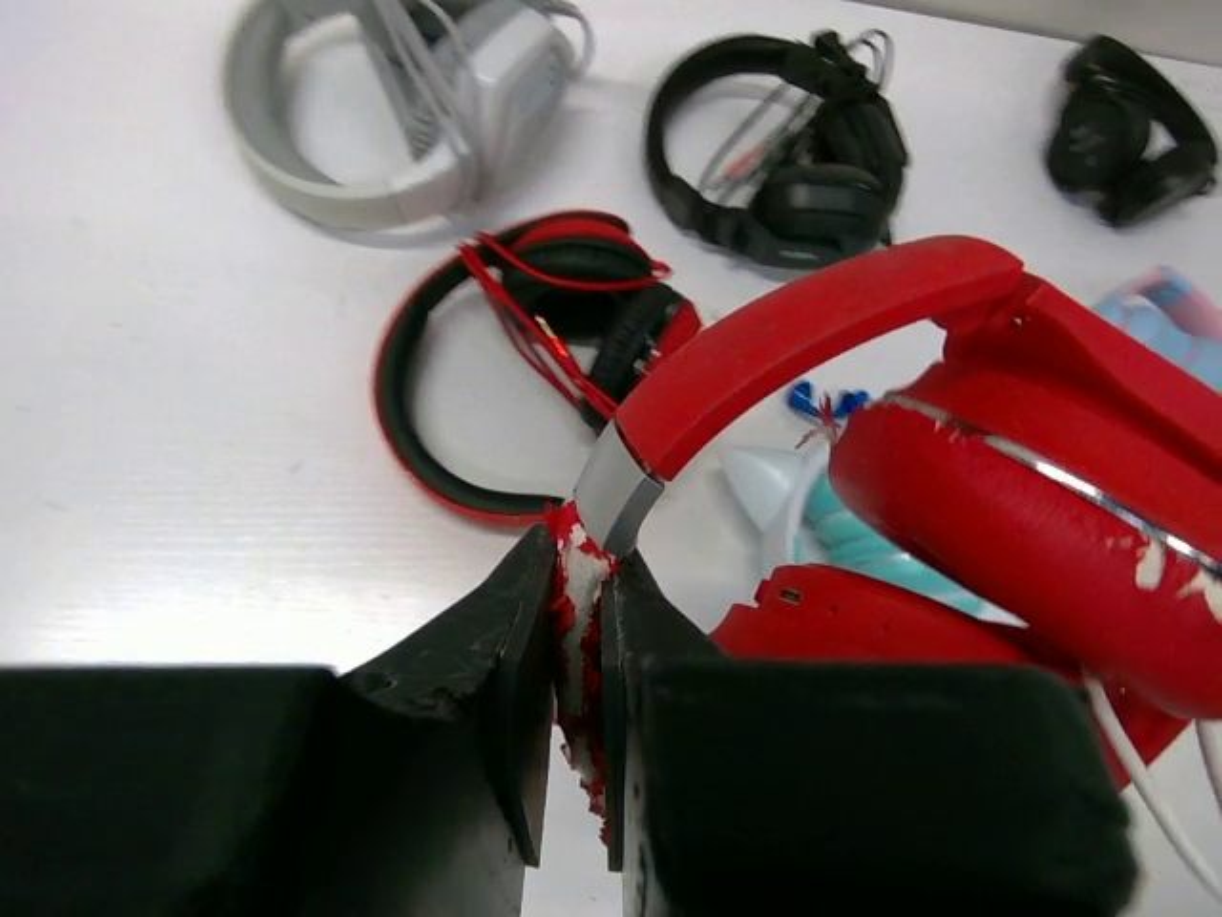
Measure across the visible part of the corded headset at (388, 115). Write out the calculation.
Actual size ≈ 18.3 cm
Edge pixels: (230, 115), (552, 115)
Apparent size = 552 - 230 = 322 px
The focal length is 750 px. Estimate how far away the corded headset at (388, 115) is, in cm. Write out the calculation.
Distance from the camera = focal length · actual size / apparent size = 750 · 18.3 / 322 = 42.6 cm
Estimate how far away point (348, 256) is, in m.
0.451
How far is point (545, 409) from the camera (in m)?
0.446
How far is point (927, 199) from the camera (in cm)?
56.2
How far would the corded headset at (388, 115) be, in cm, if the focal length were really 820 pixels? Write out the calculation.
Distance from the camera = focal length · actual size / apparent size = 820 · 18.3 / 322 = 46.6 cm
